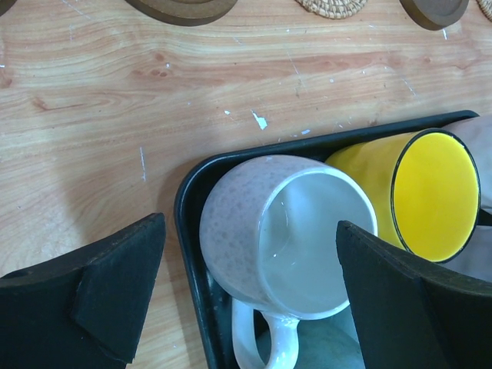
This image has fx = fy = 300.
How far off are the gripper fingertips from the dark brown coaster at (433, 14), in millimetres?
Approximately 308 millimetres.

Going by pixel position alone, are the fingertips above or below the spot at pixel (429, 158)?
Below.

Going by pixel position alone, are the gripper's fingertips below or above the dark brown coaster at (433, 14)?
Below.

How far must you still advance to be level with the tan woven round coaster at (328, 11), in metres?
Approximately 0.198 metres.

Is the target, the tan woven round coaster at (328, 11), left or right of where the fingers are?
Right.

